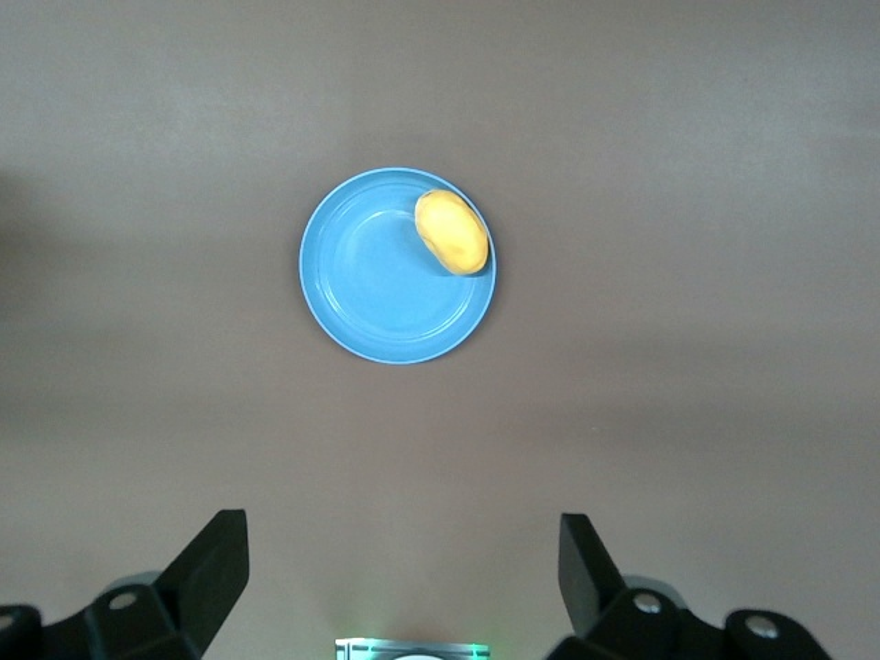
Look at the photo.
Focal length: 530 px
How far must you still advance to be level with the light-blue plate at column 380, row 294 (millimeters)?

around 410 millimeters

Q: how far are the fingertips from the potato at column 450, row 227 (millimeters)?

around 368 millimeters

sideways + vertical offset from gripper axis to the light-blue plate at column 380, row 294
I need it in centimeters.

left 5.2 centimeters, up 5.2 centimeters

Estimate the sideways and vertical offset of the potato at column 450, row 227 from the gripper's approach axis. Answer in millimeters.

right 20 millimeters, up 118 millimeters

